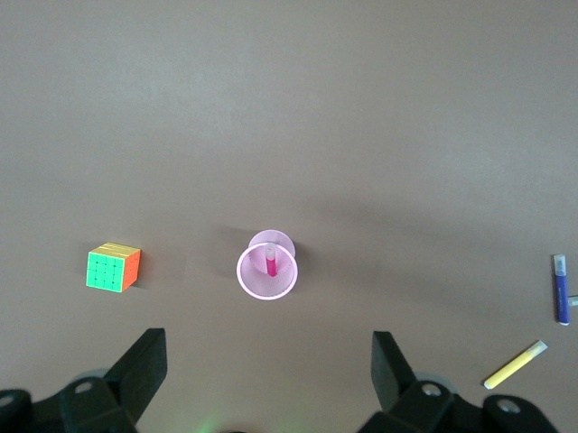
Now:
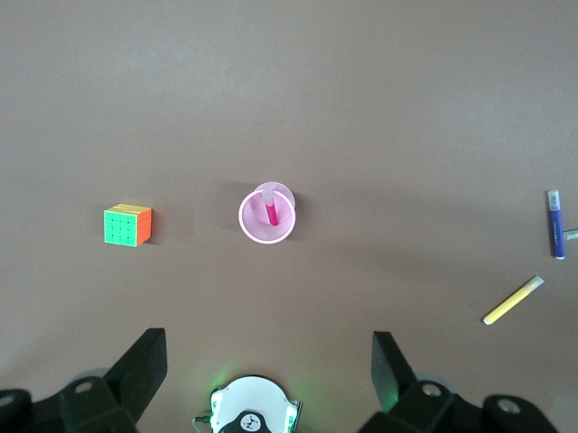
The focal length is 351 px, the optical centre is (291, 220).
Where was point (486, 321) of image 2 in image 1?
[487, 385]
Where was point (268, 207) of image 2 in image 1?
[268, 258]
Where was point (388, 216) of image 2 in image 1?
[392, 271]
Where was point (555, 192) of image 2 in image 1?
[562, 257]
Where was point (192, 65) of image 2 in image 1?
[197, 104]
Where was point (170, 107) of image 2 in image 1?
[169, 146]
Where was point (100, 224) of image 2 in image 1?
[83, 265]
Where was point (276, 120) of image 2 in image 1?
[281, 167]
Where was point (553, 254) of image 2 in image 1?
[556, 320]
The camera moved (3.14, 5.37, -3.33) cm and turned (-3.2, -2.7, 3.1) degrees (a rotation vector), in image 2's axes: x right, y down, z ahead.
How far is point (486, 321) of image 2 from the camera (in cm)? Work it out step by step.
Match in image 1: (487, 385)
Lens distortion: small
With the camera's turn undone = (487, 385) rotated by (3.2, 2.7, -3.1) degrees = (513, 355)
Disparity in y = 355 - 321 = 34 px
Pixels from centre = 355 - 220 = 135 px
Depth = (focal length * move down - pixels from centre * move ahead) / disparity = (351 * 5.37 - 135 * (-3.33)) / 34 = (1884.87 - (-449.55)) / 34 = 2334.42 / 34 = 68.7 cm
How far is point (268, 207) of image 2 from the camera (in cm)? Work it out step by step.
Match in image 1: (268, 258)
Lens distortion: small
With the camera's turn undone = (268, 258) rotated by (3.2, 2.7, -3.1) degrees = (286, 239)
Disparity in y = 239 - 207 = 32 px
Pixels from centre = 239 - 220 = 19 px
Depth = (focal length * move down - pixels from centre * move ahead) / disparity = (351 * 5.37 - 19 * (-3.33)) / 32 = (1884.87 - (-63.27)) / 32 = 1948.14 / 32 = 60.9 cm
